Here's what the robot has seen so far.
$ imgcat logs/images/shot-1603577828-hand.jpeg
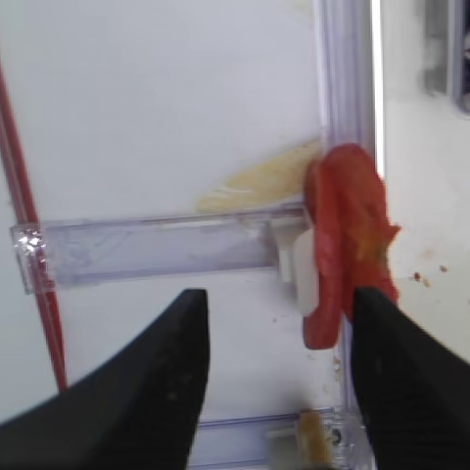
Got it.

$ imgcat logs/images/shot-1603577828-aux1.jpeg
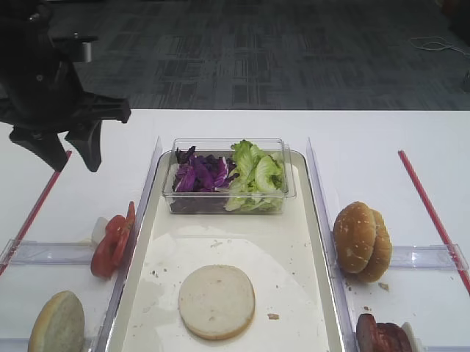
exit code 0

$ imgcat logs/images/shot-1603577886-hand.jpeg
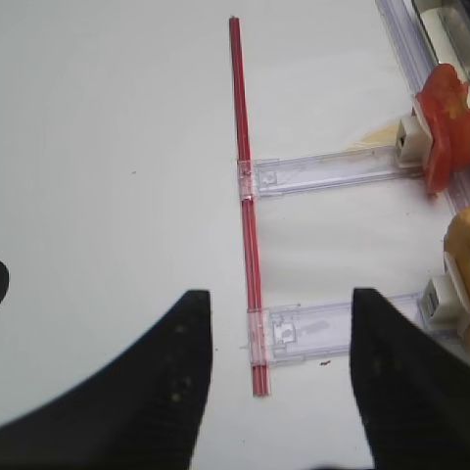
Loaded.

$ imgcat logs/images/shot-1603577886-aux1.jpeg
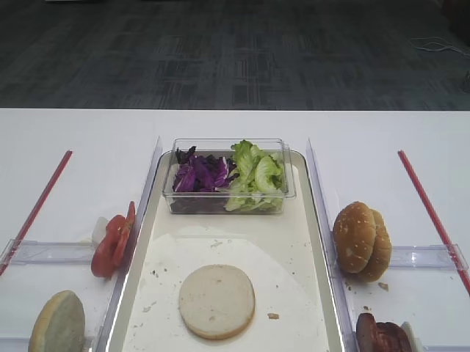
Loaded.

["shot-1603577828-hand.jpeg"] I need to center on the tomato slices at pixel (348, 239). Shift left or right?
Right.
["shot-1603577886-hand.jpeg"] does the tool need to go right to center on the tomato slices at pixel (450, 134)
Yes.
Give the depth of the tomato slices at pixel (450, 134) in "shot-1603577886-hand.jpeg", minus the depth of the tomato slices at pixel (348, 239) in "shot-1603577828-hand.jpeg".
5.4 inches.
